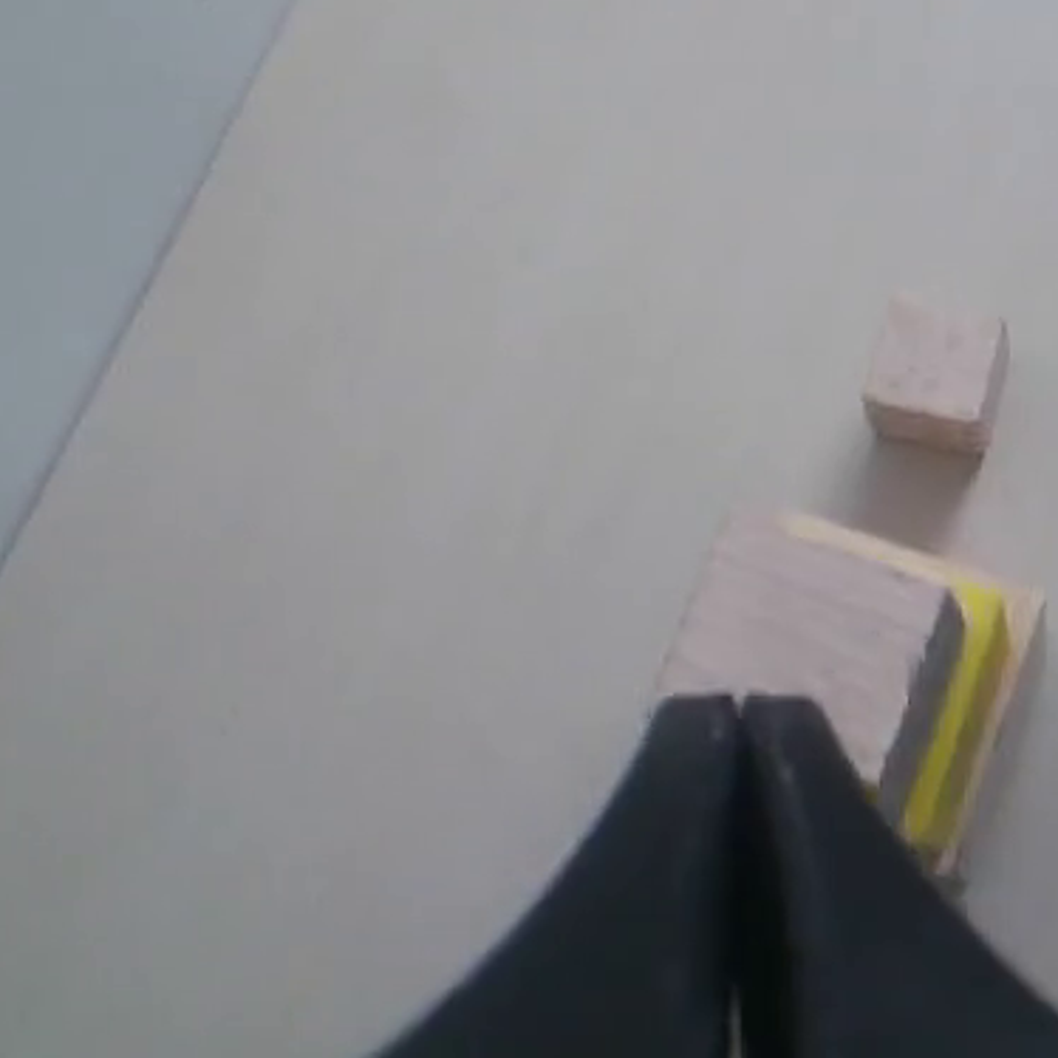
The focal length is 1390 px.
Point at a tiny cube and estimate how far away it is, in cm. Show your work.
Location: (940, 363)
Endpoints: (871, 360), (1000, 392)
Apparent size = √((1000 − 871)² + (392 − 360)²) = 133 px
Actual size ≈ 4.3 cm
Depth = focal length × actual size ÷ apparent size = 1390 × 4.3 ÷ 133 = 44.9 cm
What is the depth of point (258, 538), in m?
0.527
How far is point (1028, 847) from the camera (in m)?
0.435
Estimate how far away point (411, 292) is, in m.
0.547
